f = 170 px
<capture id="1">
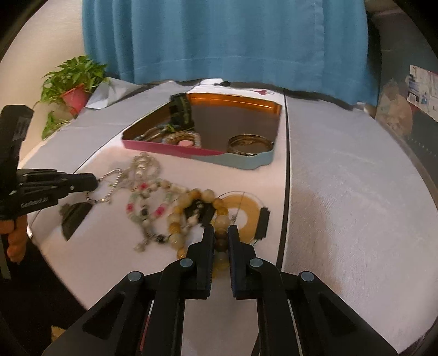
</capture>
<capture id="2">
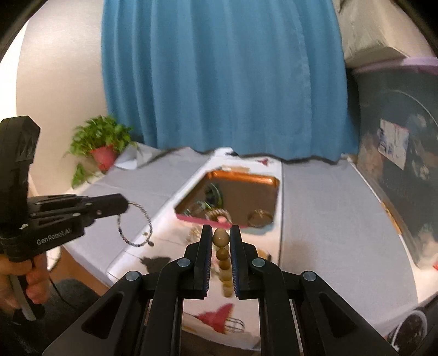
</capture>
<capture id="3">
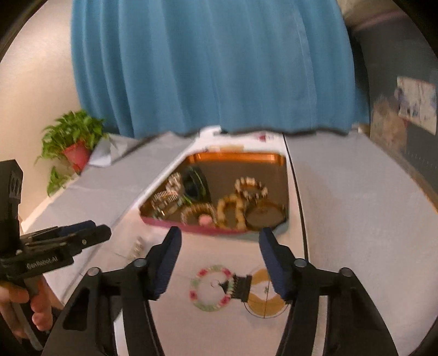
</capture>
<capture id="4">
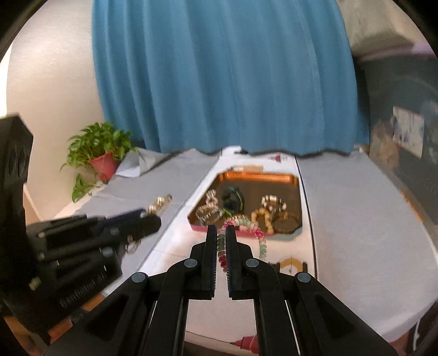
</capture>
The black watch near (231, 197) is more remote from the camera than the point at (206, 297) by 30.3 centimetres.
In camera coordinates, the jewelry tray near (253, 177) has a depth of 52.4 centimetres.
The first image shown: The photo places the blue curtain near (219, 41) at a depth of 43.9 centimetres.
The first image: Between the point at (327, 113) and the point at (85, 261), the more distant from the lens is the point at (327, 113).
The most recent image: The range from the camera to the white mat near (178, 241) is 34.0 centimetres.
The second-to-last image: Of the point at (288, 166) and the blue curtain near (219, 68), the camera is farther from the blue curtain near (219, 68).
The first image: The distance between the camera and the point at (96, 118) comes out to 41.8 centimetres.
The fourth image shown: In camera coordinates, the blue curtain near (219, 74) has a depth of 58.5 centimetres.
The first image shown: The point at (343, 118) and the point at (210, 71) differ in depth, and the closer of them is the point at (343, 118).
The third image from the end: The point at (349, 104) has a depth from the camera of 48.5 centimetres.
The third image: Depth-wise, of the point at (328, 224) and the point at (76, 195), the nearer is the point at (328, 224).
